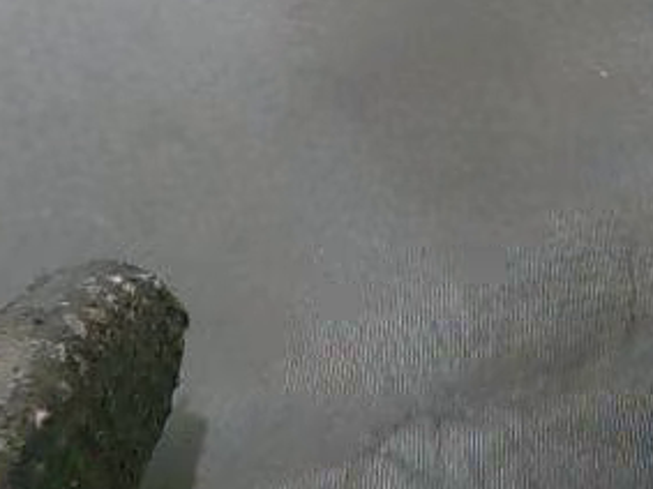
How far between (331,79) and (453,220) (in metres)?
0.042

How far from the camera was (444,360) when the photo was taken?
0.441 ft

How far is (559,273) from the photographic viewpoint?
0.476 feet

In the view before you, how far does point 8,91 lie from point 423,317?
9.0cm

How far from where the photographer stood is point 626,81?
177 millimetres

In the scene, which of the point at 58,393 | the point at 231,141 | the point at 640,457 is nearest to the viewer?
the point at 58,393

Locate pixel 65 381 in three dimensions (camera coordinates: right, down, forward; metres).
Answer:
(-0.021, 0.011, 0.077)

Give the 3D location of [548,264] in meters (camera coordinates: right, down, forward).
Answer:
(0.035, 0.003, 0.147)

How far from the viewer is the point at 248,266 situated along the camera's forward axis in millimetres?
147

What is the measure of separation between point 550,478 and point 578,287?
0.111 feet

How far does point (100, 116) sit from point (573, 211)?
85 millimetres

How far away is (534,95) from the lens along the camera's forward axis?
174 mm

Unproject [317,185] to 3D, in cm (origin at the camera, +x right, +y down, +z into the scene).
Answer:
(-0.1, -1.0, 15.9)

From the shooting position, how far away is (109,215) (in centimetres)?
15.4

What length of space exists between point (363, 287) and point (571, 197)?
0.041 m

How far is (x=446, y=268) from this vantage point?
0.146 metres

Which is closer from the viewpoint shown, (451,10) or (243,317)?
(243,317)

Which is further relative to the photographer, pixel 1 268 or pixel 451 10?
pixel 451 10

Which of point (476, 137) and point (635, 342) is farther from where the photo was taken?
point (476, 137)

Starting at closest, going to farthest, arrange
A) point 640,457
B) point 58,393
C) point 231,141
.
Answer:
point 58,393, point 640,457, point 231,141

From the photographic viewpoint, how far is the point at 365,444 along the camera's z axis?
12.6 centimetres

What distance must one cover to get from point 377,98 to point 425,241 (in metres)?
0.036

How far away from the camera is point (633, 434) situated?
0.412ft
